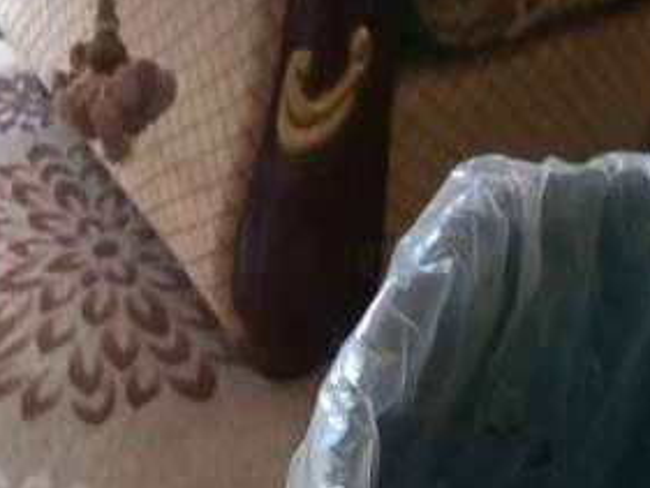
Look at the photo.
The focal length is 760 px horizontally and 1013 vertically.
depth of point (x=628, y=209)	23.3 cm
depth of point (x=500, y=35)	86.3 cm
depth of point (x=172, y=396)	87.1 cm
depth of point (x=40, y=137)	129.2 cm
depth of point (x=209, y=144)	80.9 cm
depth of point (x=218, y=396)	87.6 cm
